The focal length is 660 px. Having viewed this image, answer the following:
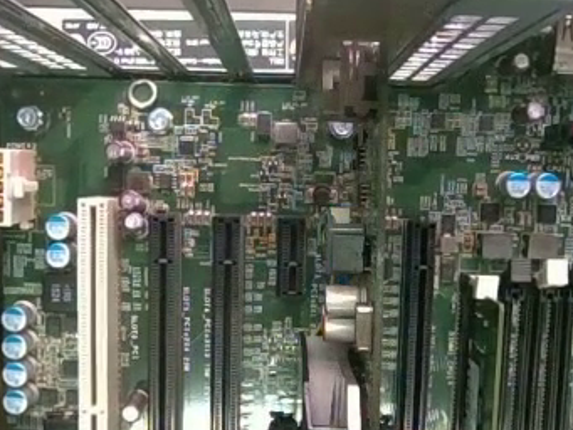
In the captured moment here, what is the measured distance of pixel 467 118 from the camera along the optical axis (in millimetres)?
213

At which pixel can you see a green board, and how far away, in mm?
[254,187], 215 mm

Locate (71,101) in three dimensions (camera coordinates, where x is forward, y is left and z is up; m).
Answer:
(0.214, 0.069, 0.036)

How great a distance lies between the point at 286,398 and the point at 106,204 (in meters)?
0.086

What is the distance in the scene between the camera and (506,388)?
8.48 inches

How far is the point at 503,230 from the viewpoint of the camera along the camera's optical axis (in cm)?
21.5

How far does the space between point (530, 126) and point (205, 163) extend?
0.346 feet

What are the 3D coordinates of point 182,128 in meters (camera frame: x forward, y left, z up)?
(0.214, 0.033, 0.028)

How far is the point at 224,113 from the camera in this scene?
0.214m

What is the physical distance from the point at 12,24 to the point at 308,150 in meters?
0.100

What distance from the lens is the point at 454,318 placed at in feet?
0.708

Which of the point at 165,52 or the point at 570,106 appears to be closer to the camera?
the point at 165,52

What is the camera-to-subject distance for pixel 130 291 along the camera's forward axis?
215mm

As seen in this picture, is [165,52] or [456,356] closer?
[165,52]

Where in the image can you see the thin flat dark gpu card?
(335,383)

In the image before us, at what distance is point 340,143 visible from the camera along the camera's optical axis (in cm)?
21.4

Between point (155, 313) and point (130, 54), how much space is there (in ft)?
0.272

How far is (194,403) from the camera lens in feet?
0.714
